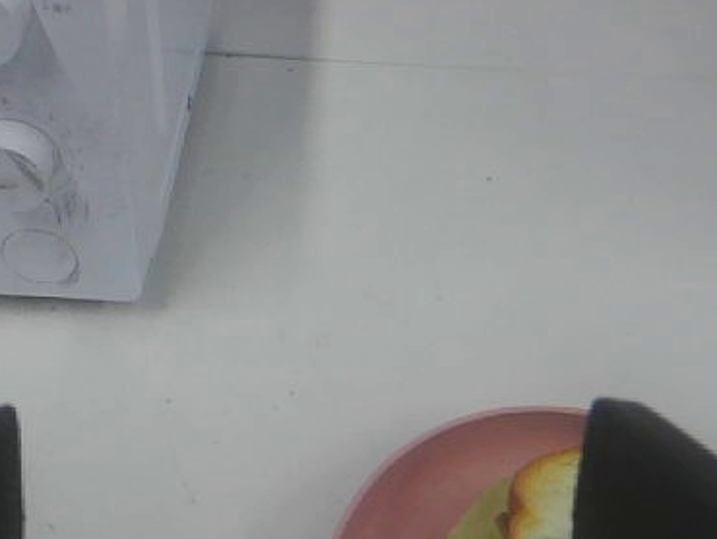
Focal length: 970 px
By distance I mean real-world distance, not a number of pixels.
> dist the spot at (x=128, y=510) to the spot at (x=431, y=398)? Answer in a sentence.
It's about 15.0 cm.
> Would you say the spot at (x=80, y=282) sits under 80 cm away from the camera? Reply YES or NO.
YES.
> What's the camera's distance to the spot at (x=444, y=510)? Tell me briefly.
Approximately 42.0 cm.
> How far from the spot at (x=444, y=510) is the spot at (x=80, y=282)? Answer in a sentence.
It's about 20.2 cm.
> how far is it the spot at (x=274, y=301) to the spot at (x=679, y=200)
Tell me briefly.
Roughly 25.4 cm in a straight line.
> What's the camera depth reading for the spot at (x=512, y=437)? Tell me briefly.
Around 43.3 cm.
> Say the depth of the spot at (x=274, y=301). Tell me briefly.
Approximately 50.8 cm.
> is the spot at (x=431, y=398) behind the spot at (x=679, y=200) depth-wise
Reply YES or NO.
NO.
